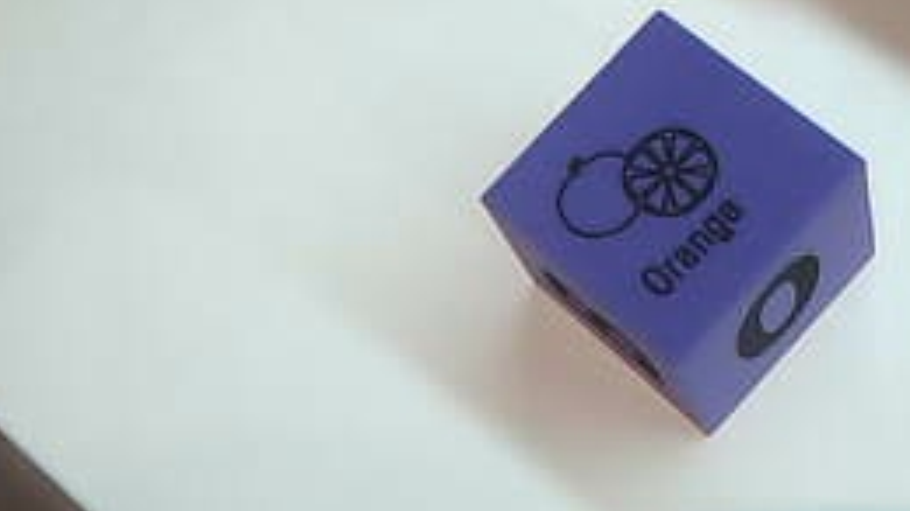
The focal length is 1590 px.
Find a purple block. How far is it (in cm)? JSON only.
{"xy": [684, 211], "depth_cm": 29.3}
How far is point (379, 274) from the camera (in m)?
0.360
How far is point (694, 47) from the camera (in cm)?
30.5
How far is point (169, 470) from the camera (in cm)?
35.5
